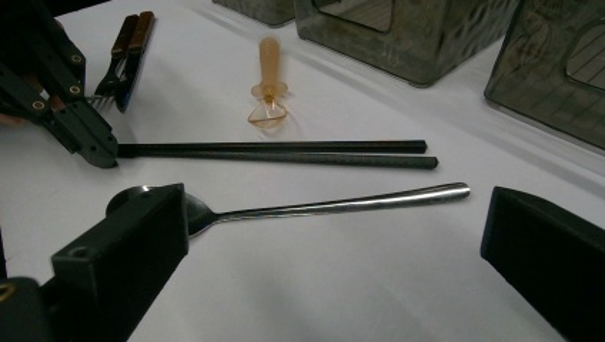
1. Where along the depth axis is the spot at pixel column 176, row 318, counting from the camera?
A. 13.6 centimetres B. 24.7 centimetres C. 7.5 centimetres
A
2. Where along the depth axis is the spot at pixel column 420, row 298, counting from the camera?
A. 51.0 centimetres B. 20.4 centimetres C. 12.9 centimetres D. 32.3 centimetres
C
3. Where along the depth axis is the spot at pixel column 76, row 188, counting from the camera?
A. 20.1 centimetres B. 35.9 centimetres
A
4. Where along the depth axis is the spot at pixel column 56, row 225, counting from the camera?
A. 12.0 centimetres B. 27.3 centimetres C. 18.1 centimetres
C
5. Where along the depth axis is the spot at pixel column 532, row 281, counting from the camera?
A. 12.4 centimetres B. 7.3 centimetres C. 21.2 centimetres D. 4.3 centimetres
B
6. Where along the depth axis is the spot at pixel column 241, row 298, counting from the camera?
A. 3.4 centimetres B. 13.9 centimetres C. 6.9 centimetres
B
